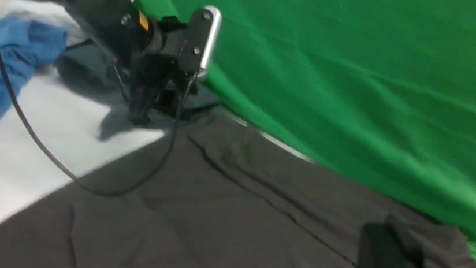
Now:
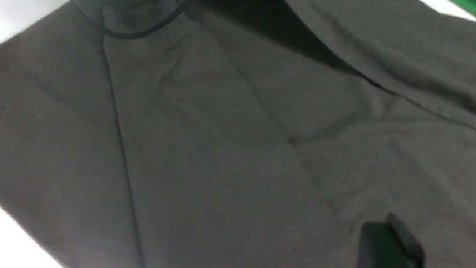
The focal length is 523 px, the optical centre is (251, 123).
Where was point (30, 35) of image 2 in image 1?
[6, 226]
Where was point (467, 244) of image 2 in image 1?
out of view
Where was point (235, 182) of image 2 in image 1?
out of view
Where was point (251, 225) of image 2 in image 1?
out of view
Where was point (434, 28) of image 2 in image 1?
[359, 217]
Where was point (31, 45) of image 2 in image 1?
[6, 236]
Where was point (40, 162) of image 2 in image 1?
out of view
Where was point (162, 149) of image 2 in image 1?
out of view
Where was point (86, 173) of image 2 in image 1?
out of view
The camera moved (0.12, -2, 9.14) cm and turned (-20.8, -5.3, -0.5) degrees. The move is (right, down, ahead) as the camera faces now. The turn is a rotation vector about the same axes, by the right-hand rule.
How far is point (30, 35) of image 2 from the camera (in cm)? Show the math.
Same point in image 1: (6, 226)
Lens distortion: small
Corrected for the turn = (6, 226) rotated by (20.8, 5.3, 0.5) degrees = (64, 32)
Shift in x = 64 − 30 = 34 px
Pixels from centre = 64 − 251 = -187 px
Depth = (focal length × move right − pixels from centre × move ahead) / shift = (523 × 0.12 − (-187) × 9.14) / 34 = (62.76 − (-1709.18)) / 34 = 1771.94 / 34 = 52.1 cm
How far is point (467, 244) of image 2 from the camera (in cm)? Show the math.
Same point in image 1: out of view, so can't triangulate
Estimated depth ≈ 47.0 cm
